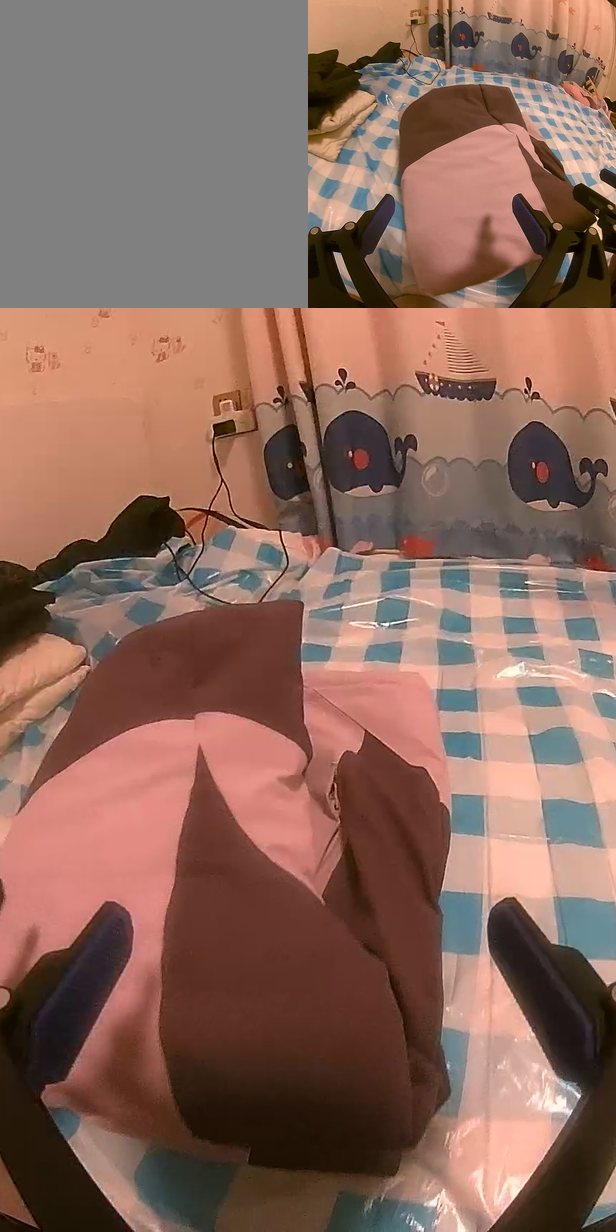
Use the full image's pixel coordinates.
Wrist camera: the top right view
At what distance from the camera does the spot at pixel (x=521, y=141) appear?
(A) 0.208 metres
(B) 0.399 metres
(A) 0.208 metres

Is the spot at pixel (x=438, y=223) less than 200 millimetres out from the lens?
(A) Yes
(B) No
(A) Yes

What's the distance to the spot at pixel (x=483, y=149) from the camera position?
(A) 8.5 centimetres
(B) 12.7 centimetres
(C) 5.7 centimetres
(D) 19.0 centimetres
(D) 19.0 centimetres

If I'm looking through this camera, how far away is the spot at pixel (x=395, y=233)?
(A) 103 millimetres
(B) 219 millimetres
(B) 219 millimetres

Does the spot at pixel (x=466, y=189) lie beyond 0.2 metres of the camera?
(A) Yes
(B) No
(B) No

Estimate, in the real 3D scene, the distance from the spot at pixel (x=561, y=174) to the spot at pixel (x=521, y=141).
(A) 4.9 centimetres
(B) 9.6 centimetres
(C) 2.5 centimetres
(B) 9.6 centimetres

